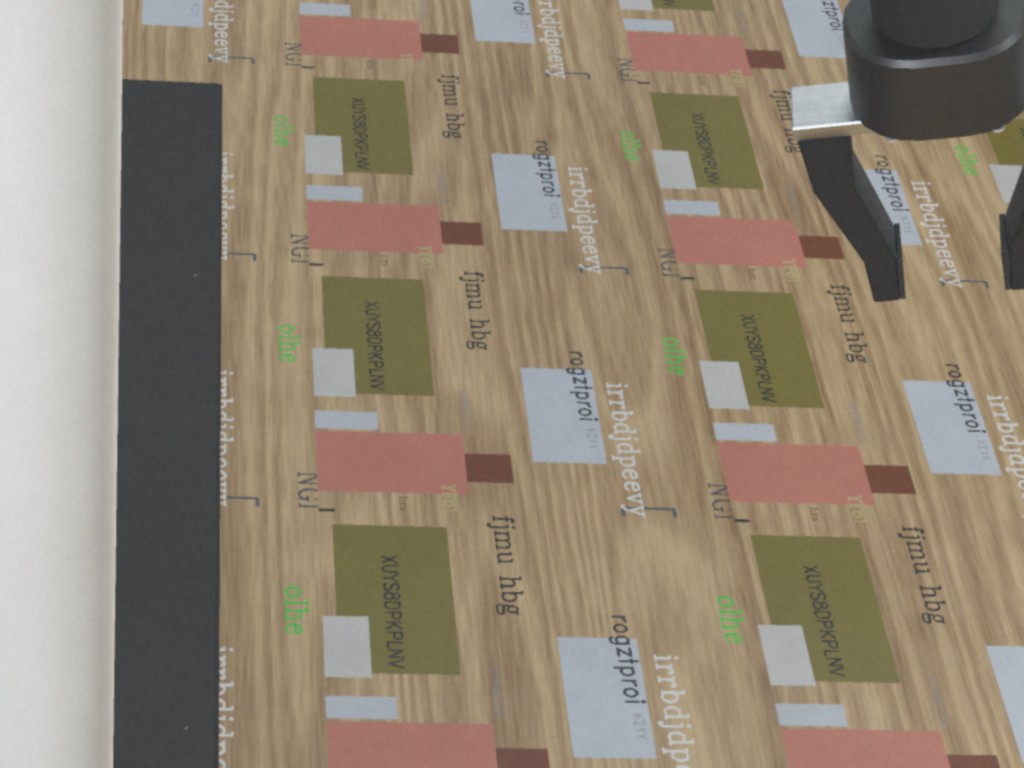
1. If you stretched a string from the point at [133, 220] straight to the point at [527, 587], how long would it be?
~92 cm
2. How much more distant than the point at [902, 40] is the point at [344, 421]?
~148 cm
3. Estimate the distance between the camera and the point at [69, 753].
~68 cm
